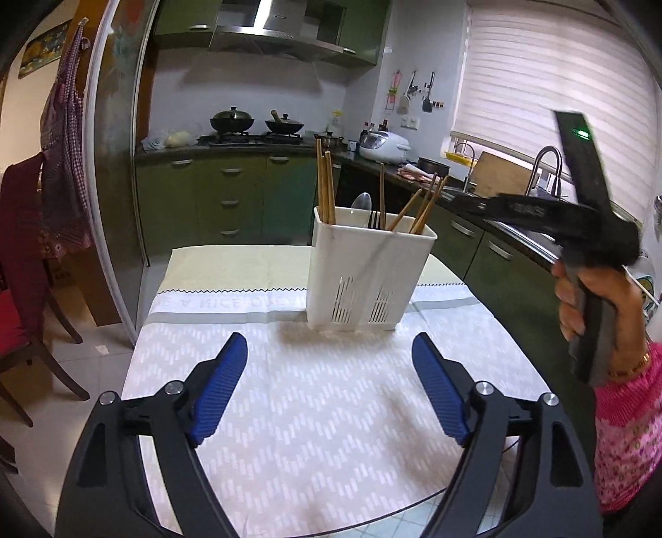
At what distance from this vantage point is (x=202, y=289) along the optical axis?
0.379m

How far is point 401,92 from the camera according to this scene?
1591mm

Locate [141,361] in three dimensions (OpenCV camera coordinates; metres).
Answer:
(-0.234, 0.112, 0.240)

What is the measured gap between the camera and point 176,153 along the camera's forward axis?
1220 mm

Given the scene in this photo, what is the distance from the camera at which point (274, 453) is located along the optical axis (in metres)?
0.195

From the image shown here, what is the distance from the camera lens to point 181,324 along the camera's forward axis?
0.308 meters

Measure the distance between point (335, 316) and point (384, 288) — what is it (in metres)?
0.074

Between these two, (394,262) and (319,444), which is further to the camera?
(394,262)

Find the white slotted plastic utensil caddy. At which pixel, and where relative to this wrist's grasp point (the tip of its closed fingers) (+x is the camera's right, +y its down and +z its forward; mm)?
[368,277], offset (48, -28, 170)

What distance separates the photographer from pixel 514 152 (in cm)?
106.9

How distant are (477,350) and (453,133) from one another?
160.3 cm

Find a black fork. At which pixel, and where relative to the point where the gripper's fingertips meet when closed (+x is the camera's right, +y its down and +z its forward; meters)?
[373, 219], offset (0.058, -0.102, 0.192)

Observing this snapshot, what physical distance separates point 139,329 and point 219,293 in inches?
42.78

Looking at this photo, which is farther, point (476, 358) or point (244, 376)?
point (476, 358)

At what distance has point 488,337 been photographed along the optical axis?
379mm

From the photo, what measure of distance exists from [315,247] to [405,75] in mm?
2047

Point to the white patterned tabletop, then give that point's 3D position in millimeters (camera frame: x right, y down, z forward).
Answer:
(331, 414), at (3, 153, 243)

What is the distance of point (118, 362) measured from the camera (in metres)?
0.860

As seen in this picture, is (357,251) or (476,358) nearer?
(357,251)

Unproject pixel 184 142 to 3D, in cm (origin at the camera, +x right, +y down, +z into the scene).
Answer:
(-97.9, -87.4, 136.8)
